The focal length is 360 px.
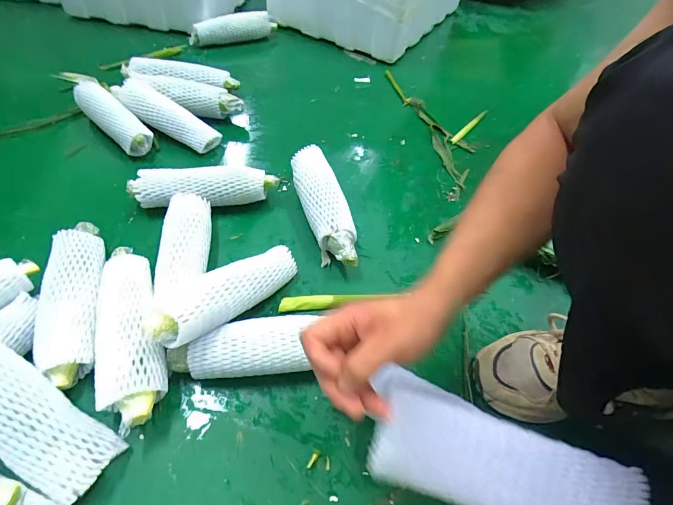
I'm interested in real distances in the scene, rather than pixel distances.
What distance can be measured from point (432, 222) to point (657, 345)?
37.0 cm

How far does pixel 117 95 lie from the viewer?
29.62 inches

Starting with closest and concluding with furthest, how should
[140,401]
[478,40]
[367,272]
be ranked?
[140,401] < [367,272] < [478,40]

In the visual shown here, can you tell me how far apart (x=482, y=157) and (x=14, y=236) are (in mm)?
904

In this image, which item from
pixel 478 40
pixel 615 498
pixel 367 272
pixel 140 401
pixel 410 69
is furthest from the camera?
pixel 478 40

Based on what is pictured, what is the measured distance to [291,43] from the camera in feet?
3.535

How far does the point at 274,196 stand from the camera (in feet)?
2.269

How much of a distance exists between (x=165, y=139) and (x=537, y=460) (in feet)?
2.591

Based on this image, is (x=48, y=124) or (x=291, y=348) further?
(x=48, y=124)

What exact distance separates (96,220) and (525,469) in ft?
2.276

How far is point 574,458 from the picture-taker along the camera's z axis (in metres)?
0.296

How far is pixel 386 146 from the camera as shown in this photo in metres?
0.803

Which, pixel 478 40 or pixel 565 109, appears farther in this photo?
pixel 478 40

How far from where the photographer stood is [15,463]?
13.93 inches

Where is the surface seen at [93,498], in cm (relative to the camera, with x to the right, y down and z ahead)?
(-25.0, 25.4, 37.3)

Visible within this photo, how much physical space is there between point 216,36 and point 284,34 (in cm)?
20.3

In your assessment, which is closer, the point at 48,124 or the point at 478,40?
the point at 48,124

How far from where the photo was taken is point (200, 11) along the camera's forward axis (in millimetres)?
1100

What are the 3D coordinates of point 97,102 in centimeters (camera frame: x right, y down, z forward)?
(-49.4, -31.0, 74.7)

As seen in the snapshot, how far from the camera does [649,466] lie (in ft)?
1.527

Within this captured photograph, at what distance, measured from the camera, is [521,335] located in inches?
19.18

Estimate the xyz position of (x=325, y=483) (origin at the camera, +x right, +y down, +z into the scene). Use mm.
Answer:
(-12, 261, 408)

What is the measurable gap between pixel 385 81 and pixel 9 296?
3.028 ft
